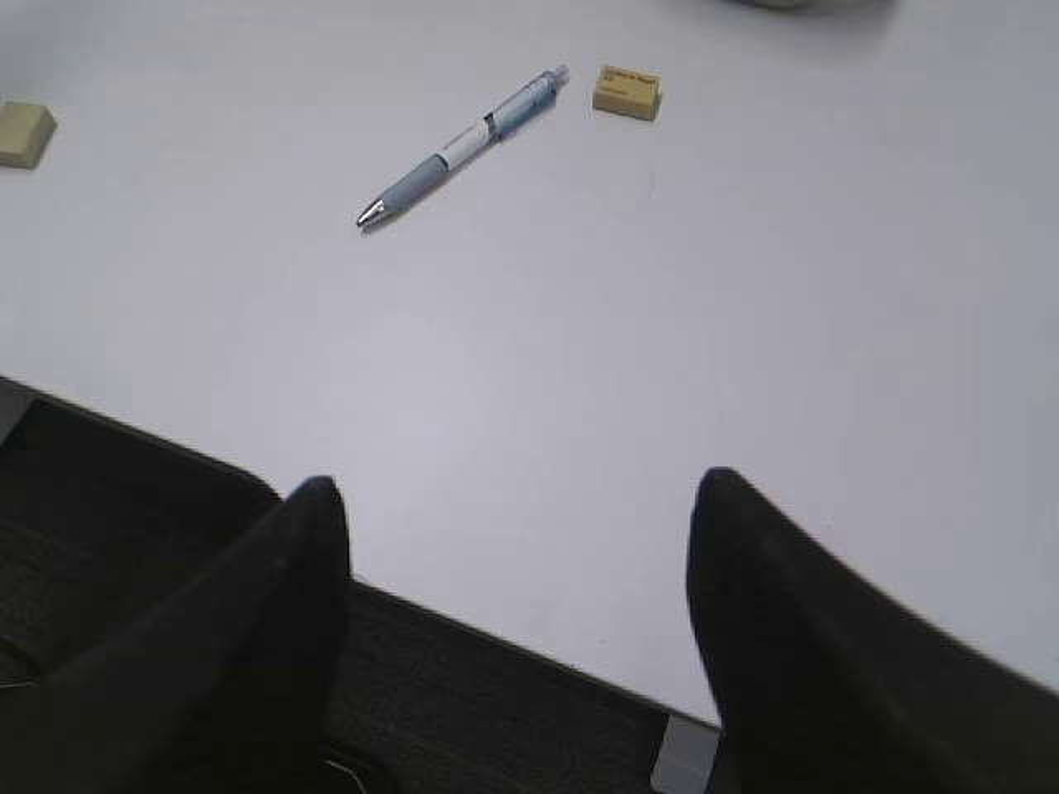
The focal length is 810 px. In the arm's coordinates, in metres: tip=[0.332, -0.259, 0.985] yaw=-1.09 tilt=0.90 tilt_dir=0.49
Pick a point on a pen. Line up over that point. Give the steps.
Pen: at (535, 98)
Spot straight below the gripper: (526, 756)
Offset right in the picture: about 0.008 m
Offset up in the picture: about 0.287 m
Picture right, in the arm's axes = (cos(yaw), sin(yaw)) = (cos(-1.09), sin(-1.09)) = (0.462, -0.887)
Picture up, in the arm's axes = (-sin(yaw), cos(yaw)) = (0.887, 0.462)
Move = offset right * picture right + offset up * picture up = 0.008 * (0.462, -0.887) + 0.287 * (0.887, 0.462) = (0.258, 0.125) m
Target = tip + move = (0.332, -0.259) + (0.258, 0.125) = (0.590, -0.134) m
Length of the move = sqrt(0.258^2 + 0.125^2) = 0.287 m
Already lined up (within 0.02 m)? 0.287 >= 0.02, so no
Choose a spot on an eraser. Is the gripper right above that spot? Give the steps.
Eraser: at (27, 124)
Spot straight below the gripper: (526, 756)
Offset right in the picture: about -0.244 m
Offset up in the picture: about 0.264 m
Picture right, in the arm's axes = (cos(yaw), sin(yaw)) = (cos(-1.09), sin(-1.09)) = (0.462, -0.887)
Picture up, in the arm's axes = (-sin(yaw), cos(yaw)) = (0.887, 0.462)
Move = offset right * picture right + offset up * picture up = -0.244 * (0.462, -0.887) + 0.264 * (0.887, 0.462) = (0.121, 0.338) m
Target = tip + move = (0.332, -0.259) + (0.121, 0.338) = (0.453, 0.079) m
Length of the move = sqrt(0.121^2 + 0.338^2) = 0.359 m
Lined up (within 0.02 m)? 0.359 >= 0.02, so no
